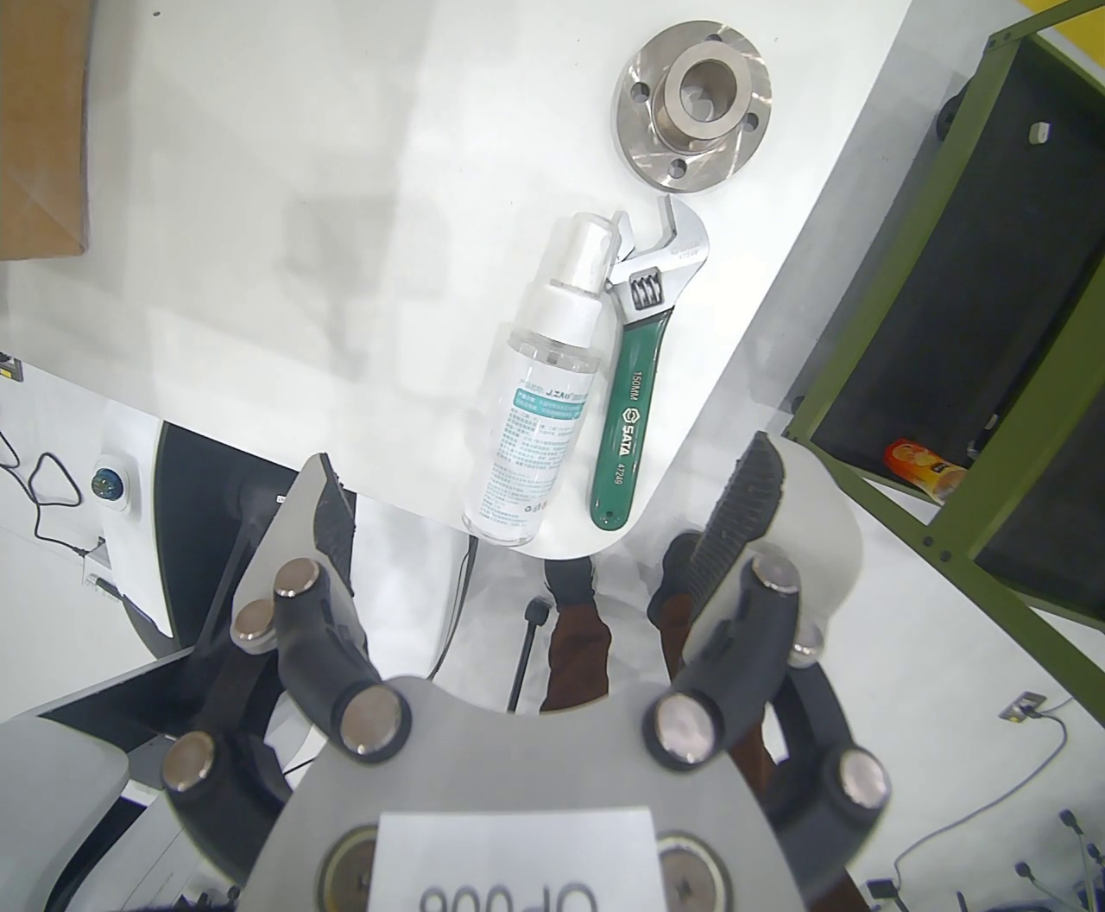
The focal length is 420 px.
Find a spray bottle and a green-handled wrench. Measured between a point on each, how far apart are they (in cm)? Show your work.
Spray bottle: at (541, 396), depth ≈ 16.3 cm
Green-handled wrench: at (641, 364), depth ≈ 18.3 cm
Offset across the image ≈ 4.8 cm
Depth offset = 18.3 - 16.3 = 2.0 cm
Straight-line distance = sqrt(offset across the image^2 + depth offset^2) = sqrt(4.8^2 + 2.0^2) = 5.2 cm
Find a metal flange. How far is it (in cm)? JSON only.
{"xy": [691, 102], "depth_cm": 14.4}
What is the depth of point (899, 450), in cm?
68.0
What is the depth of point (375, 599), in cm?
91.9
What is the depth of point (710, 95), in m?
0.14
